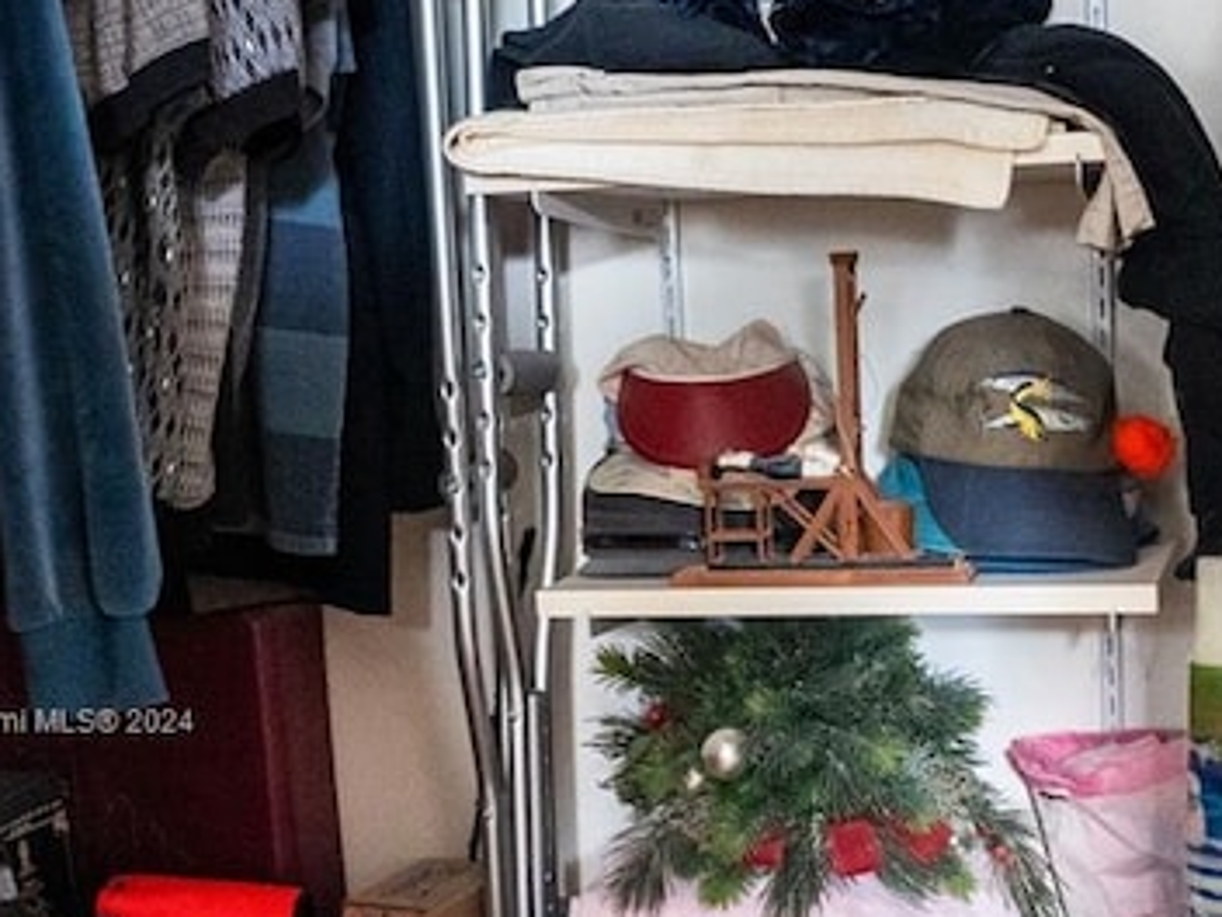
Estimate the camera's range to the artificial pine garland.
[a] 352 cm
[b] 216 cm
b
